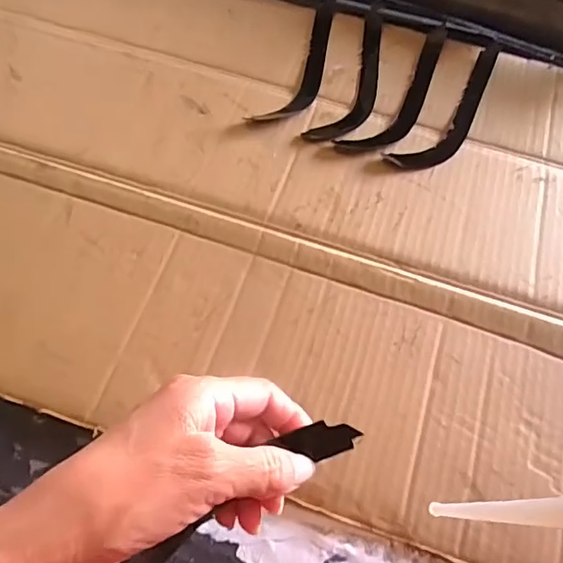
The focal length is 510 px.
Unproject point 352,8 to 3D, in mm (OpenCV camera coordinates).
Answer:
(78, -300, 566)

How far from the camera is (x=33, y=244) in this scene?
406mm

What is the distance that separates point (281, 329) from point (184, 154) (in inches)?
7.19

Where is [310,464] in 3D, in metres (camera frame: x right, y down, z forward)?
(0.014, 0.086, 0.239)

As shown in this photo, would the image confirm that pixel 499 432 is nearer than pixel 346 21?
Yes

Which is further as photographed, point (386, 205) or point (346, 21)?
point (346, 21)

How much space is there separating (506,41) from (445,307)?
337 mm

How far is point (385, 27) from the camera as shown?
0.552 metres

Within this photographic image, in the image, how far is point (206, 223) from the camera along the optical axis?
0.415 m

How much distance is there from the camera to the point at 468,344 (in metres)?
0.382

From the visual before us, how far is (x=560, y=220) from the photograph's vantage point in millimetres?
444

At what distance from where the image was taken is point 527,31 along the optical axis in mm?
549

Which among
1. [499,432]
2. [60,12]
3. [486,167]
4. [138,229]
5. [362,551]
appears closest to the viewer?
[362,551]

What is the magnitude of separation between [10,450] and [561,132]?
0.547 m

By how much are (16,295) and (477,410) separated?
347mm

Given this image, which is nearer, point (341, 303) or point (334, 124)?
point (341, 303)

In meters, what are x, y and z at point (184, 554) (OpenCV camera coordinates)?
(-0.060, 0.171, 0.319)

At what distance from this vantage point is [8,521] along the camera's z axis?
0.571ft

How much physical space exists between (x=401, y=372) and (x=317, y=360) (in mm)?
61

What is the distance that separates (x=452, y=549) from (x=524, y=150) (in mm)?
356

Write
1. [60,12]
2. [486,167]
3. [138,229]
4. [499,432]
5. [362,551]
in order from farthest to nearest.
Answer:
[60,12]
[486,167]
[138,229]
[499,432]
[362,551]

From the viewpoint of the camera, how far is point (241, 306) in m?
0.386

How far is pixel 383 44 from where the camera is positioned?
0.541 meters
